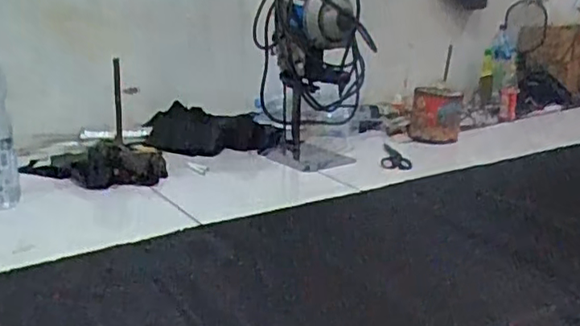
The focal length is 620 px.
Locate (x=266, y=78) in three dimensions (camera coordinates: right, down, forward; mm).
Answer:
(-67, -246, 1801)

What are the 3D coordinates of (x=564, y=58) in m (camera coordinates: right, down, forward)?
(1.145, -0.437, 2.510)

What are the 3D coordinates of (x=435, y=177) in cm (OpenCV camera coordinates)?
(35.1, 3.5, 147.0)

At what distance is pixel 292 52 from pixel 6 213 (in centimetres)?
69.7

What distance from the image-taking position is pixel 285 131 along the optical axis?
1.72 metres

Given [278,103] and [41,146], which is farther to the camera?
[278,103]

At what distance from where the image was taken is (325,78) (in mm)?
1518

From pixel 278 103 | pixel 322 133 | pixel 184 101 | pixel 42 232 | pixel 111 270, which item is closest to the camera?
pixel 111 270

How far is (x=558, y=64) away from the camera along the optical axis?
8.178 feet

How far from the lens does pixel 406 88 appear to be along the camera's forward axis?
2364mm

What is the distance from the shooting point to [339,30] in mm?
1415

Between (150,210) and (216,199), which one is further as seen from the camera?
(216,199)

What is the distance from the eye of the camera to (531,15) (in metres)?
2.60

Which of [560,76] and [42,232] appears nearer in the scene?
[42,232]

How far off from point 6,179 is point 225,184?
1.642 ft

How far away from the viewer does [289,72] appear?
4.964 feet

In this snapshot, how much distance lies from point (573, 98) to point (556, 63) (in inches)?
7.76

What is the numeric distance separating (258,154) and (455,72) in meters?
0.89

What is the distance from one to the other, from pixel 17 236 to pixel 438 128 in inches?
44.61

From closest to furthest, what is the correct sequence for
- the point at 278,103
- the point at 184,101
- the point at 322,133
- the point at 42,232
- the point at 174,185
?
the point at 42,232
the point at 174,185
the point at 322,133
the point at 278,103
the point at 184,101

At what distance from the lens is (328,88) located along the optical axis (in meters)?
1.56

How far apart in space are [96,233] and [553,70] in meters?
1.91

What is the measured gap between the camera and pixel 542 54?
249.0 centimetres
